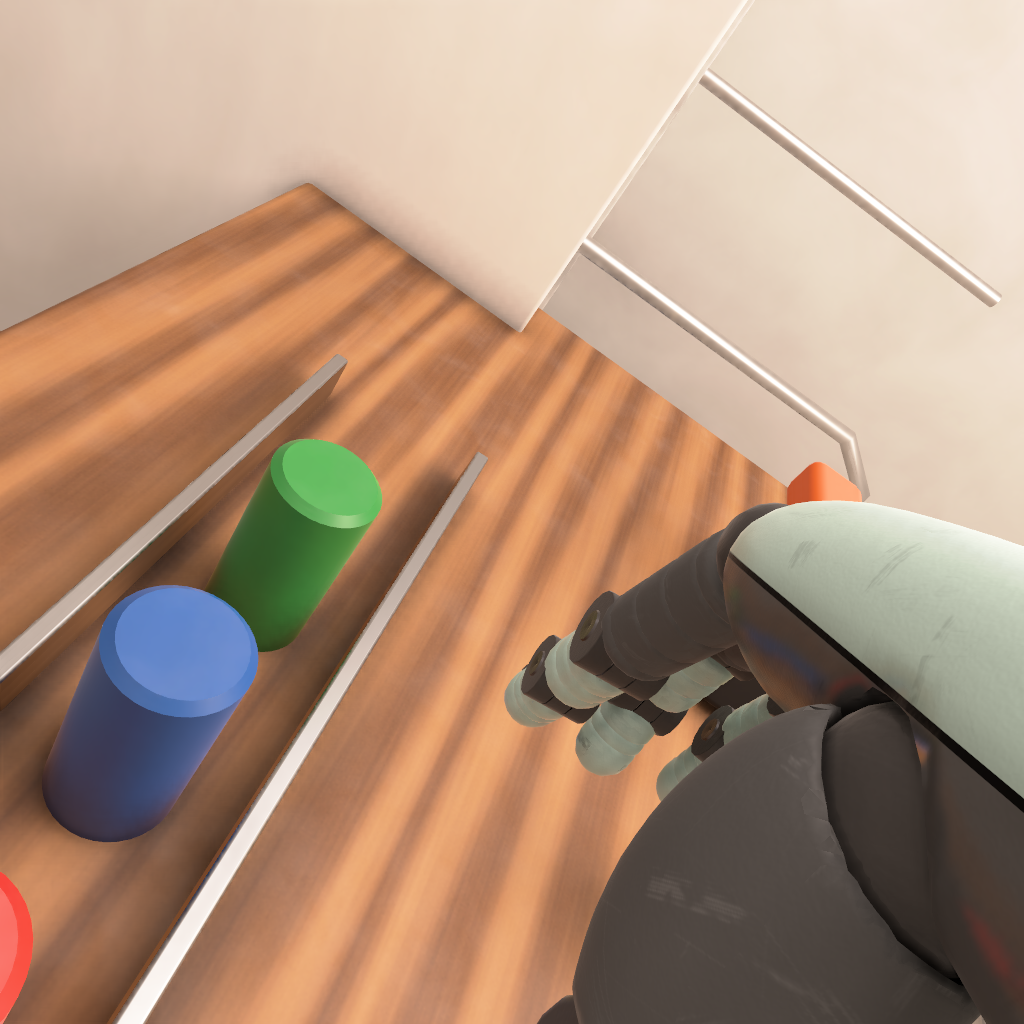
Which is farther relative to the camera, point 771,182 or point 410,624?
point 771,182

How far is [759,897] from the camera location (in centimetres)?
7.0

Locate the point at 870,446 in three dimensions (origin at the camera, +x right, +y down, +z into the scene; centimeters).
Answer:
(84.8, -15.5, 204.4)

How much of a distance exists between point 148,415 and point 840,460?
73.26 inches

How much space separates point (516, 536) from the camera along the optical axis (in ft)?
2.08

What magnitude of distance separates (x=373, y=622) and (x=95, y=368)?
24.0 centimetres

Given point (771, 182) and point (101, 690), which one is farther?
point (771, 182)

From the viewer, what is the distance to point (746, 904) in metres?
0.07

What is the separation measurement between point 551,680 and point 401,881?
0.931 ft

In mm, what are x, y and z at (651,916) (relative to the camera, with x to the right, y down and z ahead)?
(12, 36, 77)

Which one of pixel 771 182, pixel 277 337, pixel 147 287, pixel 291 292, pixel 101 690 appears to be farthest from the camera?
pixel 771 182

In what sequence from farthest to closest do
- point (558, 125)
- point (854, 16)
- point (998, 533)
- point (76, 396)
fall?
point (998, 533) > point (854, 16) > point (558, 125) > point (76, 396)

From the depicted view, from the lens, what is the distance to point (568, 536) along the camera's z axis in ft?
2.19

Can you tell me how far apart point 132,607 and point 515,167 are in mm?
581

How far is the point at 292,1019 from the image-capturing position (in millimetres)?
352

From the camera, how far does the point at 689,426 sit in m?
0.91

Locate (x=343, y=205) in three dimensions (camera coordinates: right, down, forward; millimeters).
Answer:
(-161, -292, 825)

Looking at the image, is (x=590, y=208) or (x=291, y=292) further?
(x=590, y=208)

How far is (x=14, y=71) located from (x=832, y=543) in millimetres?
1008

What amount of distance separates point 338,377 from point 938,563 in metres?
0.56

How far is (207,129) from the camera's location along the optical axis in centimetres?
82.1

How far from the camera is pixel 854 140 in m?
1.72

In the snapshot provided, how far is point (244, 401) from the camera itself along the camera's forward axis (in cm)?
57.6
